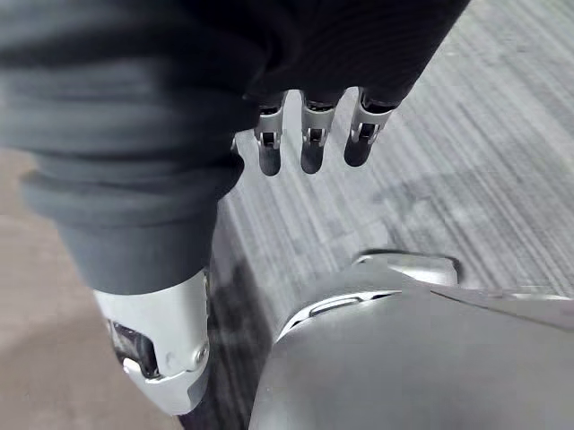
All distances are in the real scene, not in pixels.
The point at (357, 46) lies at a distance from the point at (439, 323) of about 6 inches.
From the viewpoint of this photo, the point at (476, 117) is 23 inches away.
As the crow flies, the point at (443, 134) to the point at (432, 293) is 21 inches.
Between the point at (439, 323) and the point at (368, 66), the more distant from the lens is the point at (439, 323).
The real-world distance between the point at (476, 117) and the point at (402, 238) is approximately 12 inches.
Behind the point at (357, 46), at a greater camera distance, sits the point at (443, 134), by 21 inches.
